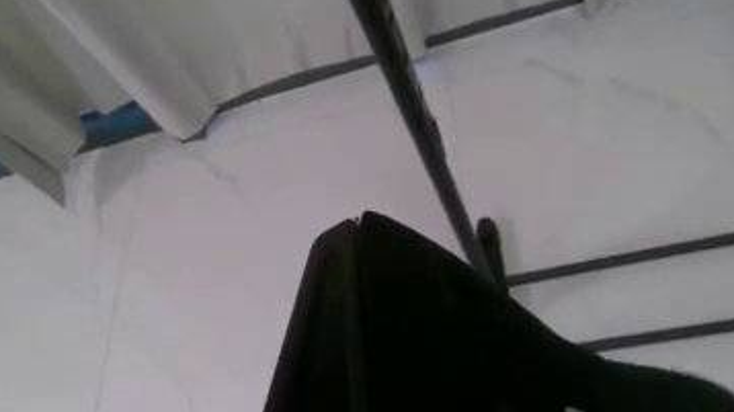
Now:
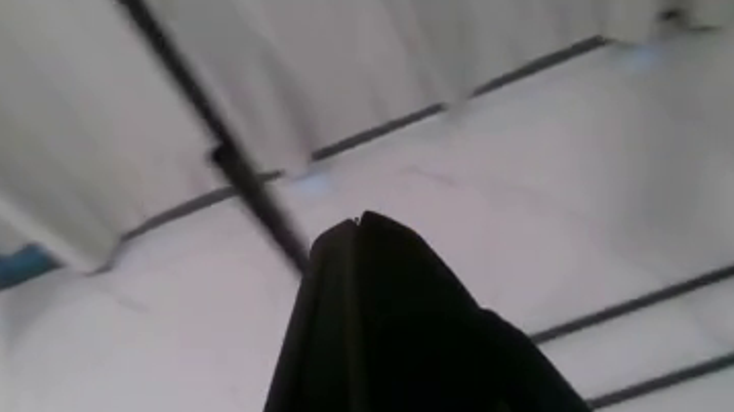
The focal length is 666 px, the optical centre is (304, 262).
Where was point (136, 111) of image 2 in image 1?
out of view
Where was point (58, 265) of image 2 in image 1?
[154, 128]
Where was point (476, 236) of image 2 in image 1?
[596, 142]
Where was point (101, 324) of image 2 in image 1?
[190, 192]
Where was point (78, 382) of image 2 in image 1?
[163, 244]
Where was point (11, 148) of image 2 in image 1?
out of view
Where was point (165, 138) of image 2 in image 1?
[276, 5]
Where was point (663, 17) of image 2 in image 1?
out of view
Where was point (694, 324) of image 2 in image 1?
out of view
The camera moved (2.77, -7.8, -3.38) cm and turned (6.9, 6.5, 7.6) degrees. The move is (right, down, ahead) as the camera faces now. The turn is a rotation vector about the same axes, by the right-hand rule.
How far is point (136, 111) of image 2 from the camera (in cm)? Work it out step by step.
Match in image 1: out of view, so can't triangulate
Depth by eye: about 141.7 cm
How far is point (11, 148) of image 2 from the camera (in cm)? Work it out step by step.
Match in image 1: out of view, so can't triangulate
Depth by eye: about 139.7 cm
